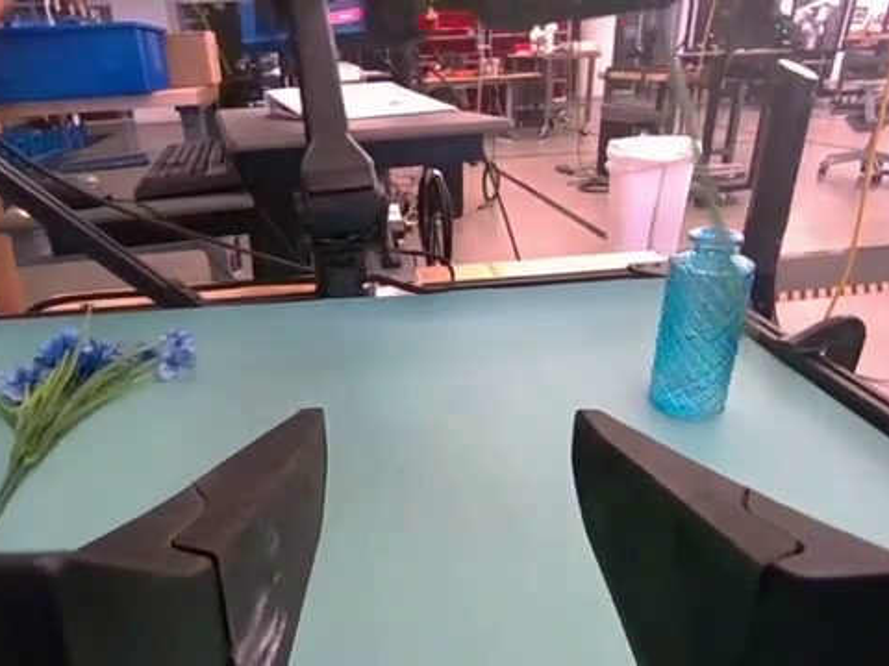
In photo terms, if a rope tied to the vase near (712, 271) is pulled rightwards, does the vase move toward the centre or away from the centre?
away from the centre

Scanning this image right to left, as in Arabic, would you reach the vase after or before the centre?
before

